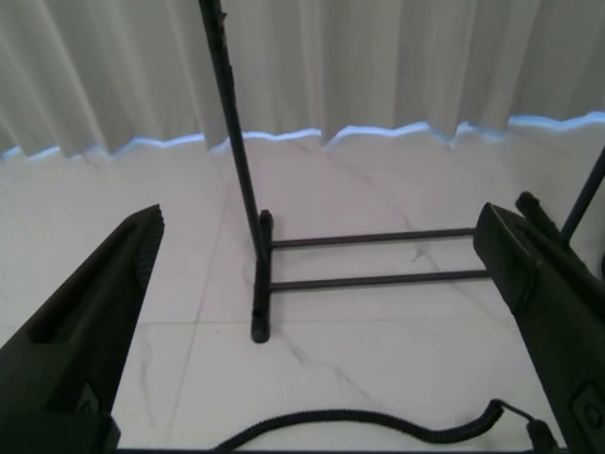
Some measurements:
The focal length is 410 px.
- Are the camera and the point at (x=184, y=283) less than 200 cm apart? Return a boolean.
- True
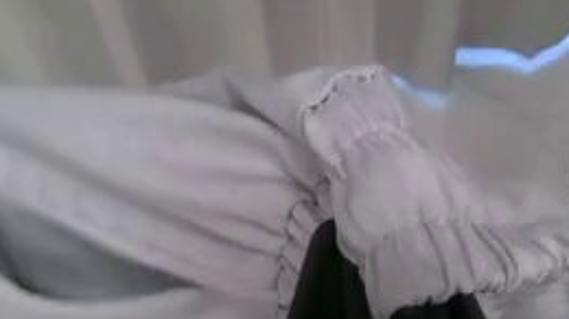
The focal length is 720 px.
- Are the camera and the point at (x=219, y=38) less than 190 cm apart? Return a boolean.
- True
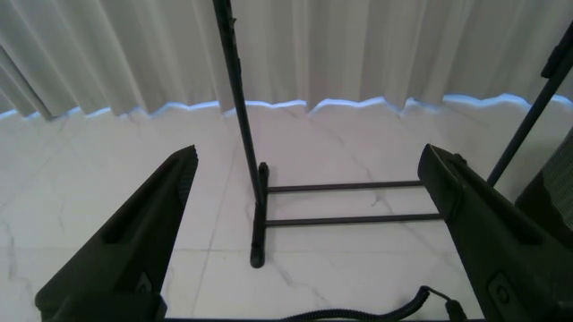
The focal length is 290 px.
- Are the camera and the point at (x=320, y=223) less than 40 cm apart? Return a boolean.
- False
